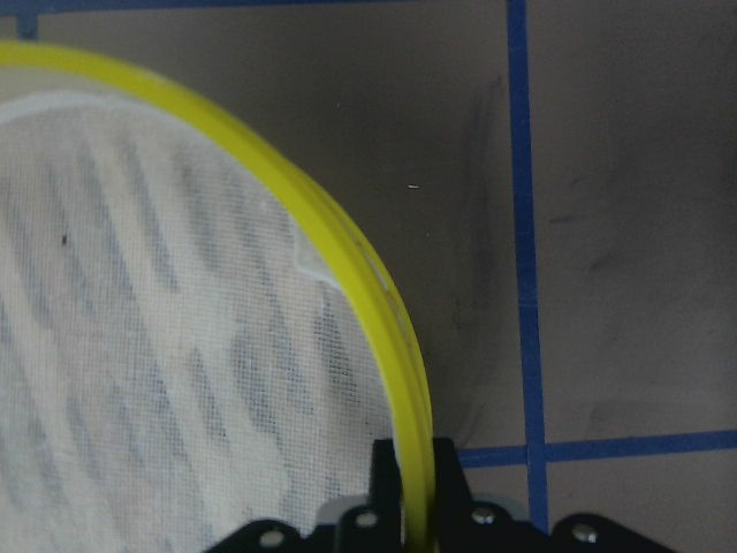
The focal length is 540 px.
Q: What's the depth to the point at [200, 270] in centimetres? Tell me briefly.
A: Around 16.4 cm.
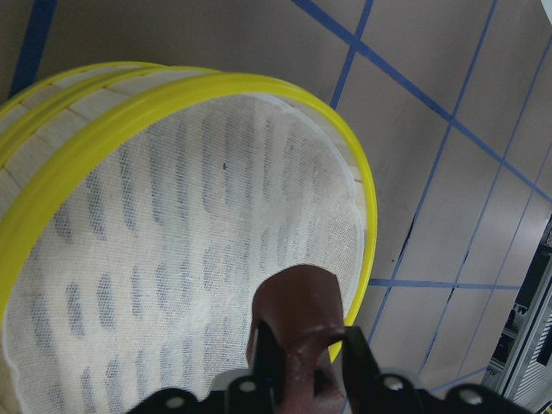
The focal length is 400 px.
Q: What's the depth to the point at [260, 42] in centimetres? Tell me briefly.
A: Around 30.4 cm.
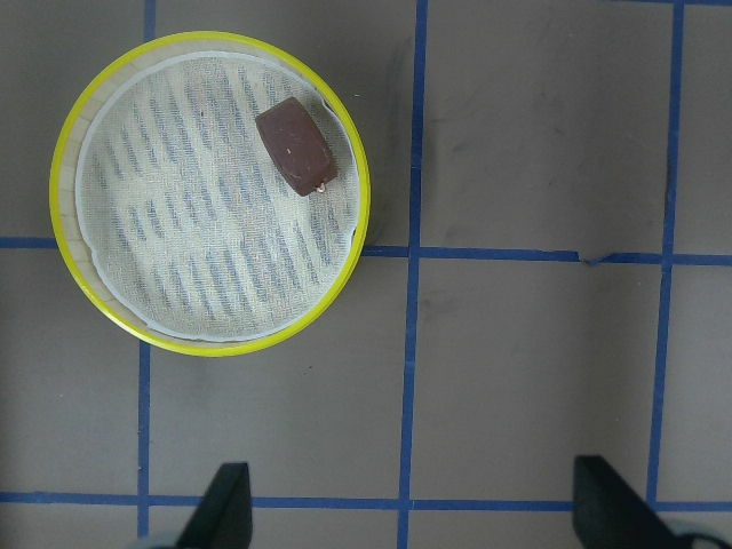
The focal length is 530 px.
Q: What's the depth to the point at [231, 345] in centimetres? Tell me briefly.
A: Around 38.0 cm.
